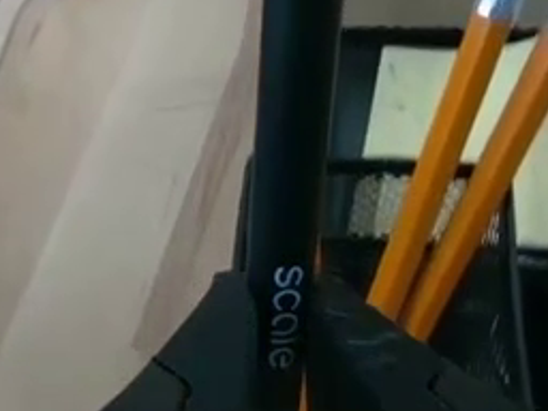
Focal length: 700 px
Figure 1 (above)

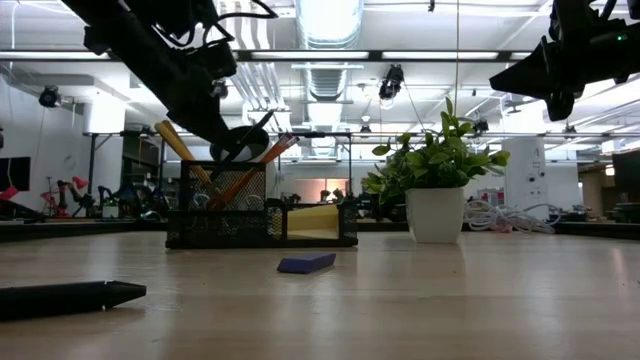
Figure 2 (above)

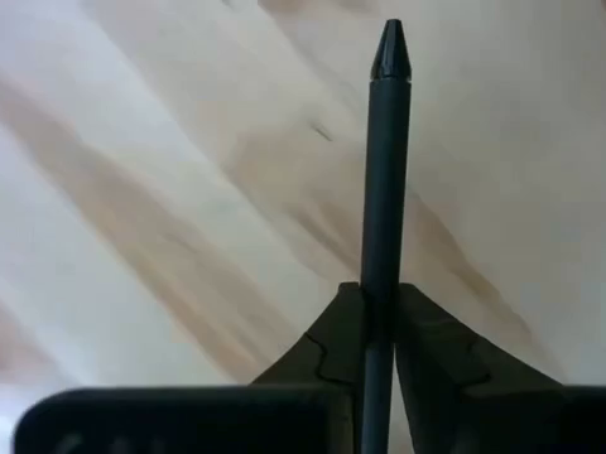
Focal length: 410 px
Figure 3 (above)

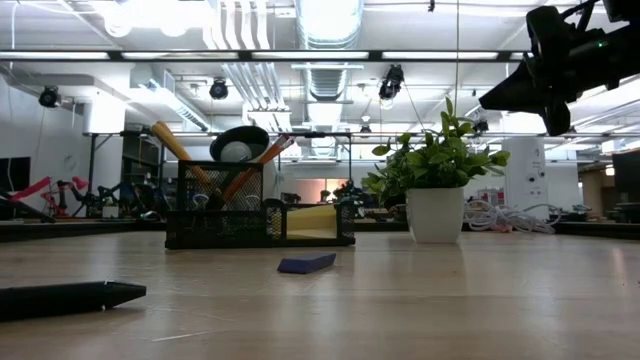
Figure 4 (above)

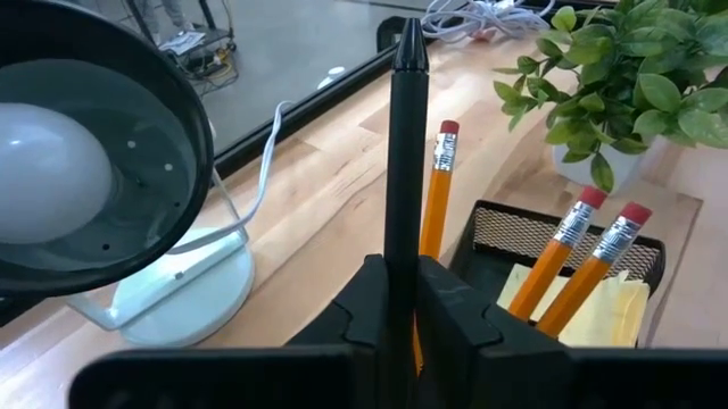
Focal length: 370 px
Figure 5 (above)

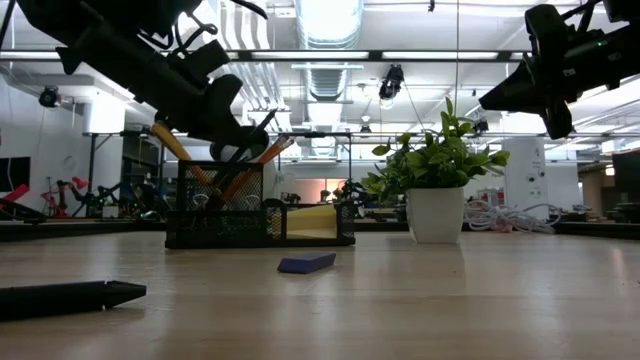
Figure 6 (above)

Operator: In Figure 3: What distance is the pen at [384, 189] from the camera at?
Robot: approximately 9.1 centimetres
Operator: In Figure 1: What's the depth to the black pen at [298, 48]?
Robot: approximately 8.0 centimetres
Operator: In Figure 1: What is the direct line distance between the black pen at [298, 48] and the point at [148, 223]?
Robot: approximately 17.6 centimetres
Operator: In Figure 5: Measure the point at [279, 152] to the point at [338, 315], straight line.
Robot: approximately 34.3 centimetres
